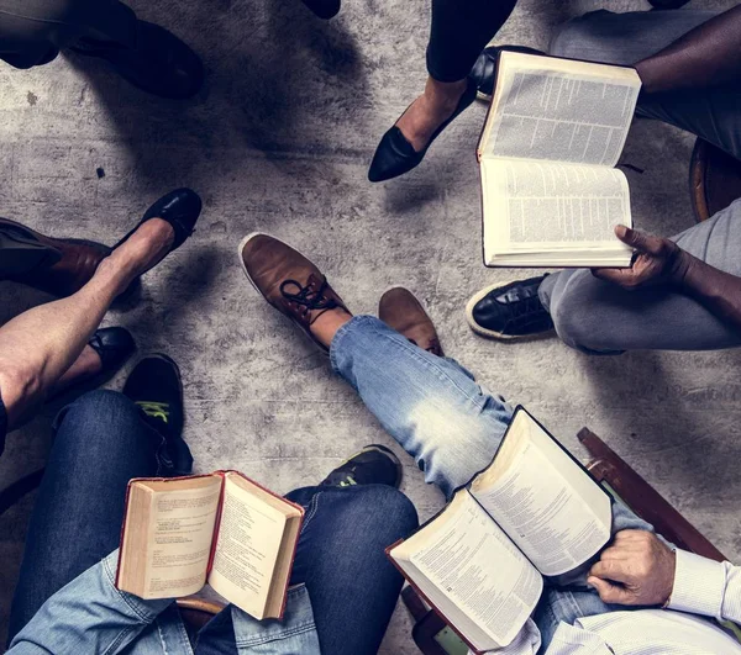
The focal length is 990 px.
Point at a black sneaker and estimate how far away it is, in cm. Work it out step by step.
Pixel: (158, 394)
Endpoints: (146, 357), (172, 439)
Size in pixels = √((172 - 146)² + (439 - 357)²) = 86 px
True size ≈ 15.4 cm
Distance = focal length × true size / size in pixels = 990 × 15.4 / 86 = 177.3 cm
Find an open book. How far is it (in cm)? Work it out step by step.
Pixel: (556, 163)
Endpoints: (548, 264), (563, 59)
Size in pixels = √((563 - 548)² + (264 - 59)²) = 206 px
True size ≈ 30.2 cm
Distance = focal length × true size / size in pixels = 990 × 30.2 / 206 = 145.1 cm
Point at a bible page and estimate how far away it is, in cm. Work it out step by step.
Pixel: (544, 500)
Endpoints: (504, 438), (586, 560)
Size in pixels = √((586 - 504)² + (560 - 438)²) = 147 px
True size ≈ 21.3 cm
Distance = focal length × true size / size in pixels = 990 × 21.3 / 147 = 143.4 cm
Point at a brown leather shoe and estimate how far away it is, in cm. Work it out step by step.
Pixel: (288, 280)
Endpoints: (245, 238), (326, 348)
Size in pixels = √((326 - 245)² + (348 - 238)²) = 137 px
True size ≈ 24.1 cm
Distance = focal length × true size / size in pixels = 990 × 24.1 / 137 = 174.2 cm
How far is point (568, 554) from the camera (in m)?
1.45
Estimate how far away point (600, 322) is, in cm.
154.9
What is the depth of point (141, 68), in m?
1.68
